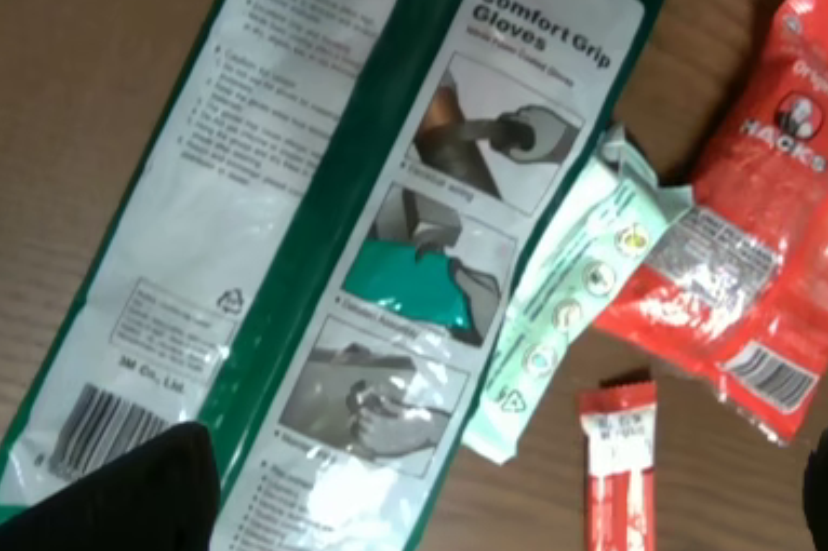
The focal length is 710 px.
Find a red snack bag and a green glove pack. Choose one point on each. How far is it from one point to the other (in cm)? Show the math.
Red snack bag: pixel (826, 169), depth ≈ 26.2 cm
Green glove pack: pixel (426, 31), depth ≈ 23.1 cm
Offset in the image plane ≈ 15.3 cm
Depth offset = 26.2 - 23.1 = 3.1 cm
Distance = √(offset in the image plane² + depth offset²) = √(15.3² + 3.1²) = 15.6 cm
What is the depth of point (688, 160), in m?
0.29
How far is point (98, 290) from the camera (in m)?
0.23
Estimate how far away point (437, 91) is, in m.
0.23
